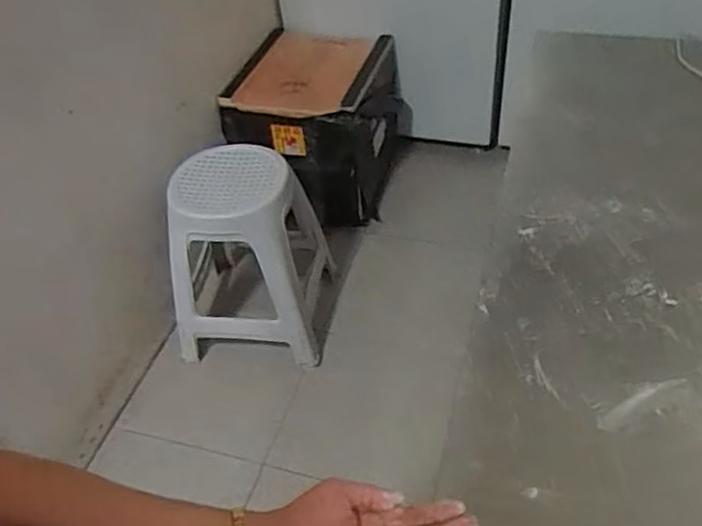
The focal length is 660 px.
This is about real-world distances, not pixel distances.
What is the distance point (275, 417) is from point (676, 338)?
3.648ft

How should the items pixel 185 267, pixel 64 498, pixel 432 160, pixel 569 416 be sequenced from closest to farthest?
1. pixel 64 498
2. pixel 569 416
3. pixel 185 267
4. pixel 432 160

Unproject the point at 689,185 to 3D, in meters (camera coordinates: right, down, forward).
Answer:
(0.433, -0.099, 0.838)

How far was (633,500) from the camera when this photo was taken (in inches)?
21.93

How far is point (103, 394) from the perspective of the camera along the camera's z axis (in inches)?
59.23

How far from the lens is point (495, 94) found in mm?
2063

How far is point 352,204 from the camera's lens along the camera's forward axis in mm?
1968

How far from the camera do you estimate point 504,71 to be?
2051 millimetres

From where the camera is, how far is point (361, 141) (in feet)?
5.80

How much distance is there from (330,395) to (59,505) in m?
1.21

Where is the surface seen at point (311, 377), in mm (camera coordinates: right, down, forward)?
(-96, 281, 1608)

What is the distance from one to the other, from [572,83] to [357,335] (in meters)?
0.77

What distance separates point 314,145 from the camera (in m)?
1.80

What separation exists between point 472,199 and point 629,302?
1414 mm

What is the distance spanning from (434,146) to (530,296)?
4.968 ft

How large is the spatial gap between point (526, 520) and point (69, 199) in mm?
1273

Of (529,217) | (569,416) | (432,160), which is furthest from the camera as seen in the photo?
(432,160)

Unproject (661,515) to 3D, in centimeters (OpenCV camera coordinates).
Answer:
(25.9, 21.1, 54.7)

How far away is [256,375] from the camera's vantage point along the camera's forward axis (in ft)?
5.33

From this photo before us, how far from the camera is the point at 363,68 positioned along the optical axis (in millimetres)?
1713

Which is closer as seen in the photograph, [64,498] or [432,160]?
[64,498]

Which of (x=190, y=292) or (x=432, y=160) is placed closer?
(x=190, y=292)
